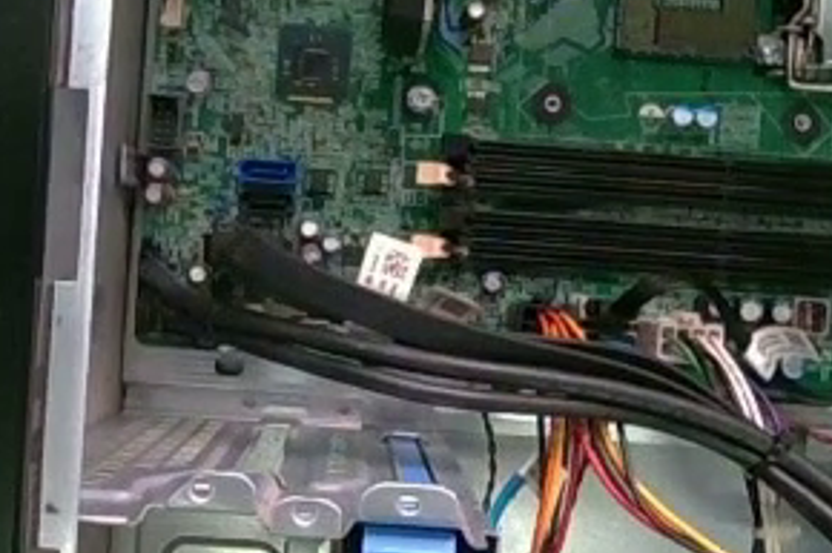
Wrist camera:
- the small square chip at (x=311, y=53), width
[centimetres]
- 2.1 cm
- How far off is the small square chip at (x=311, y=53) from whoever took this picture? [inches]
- 13.2 in
